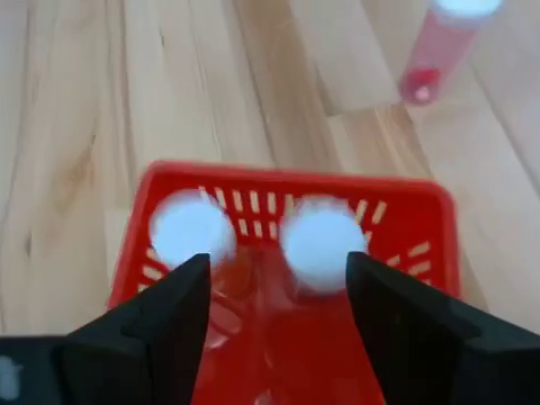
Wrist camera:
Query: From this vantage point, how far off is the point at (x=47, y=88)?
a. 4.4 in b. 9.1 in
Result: b. 9.1 in
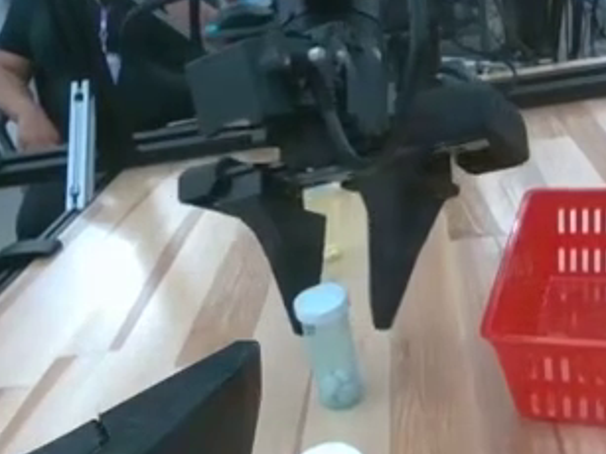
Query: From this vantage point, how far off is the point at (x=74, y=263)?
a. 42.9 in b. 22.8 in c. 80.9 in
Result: b. 22.8 in
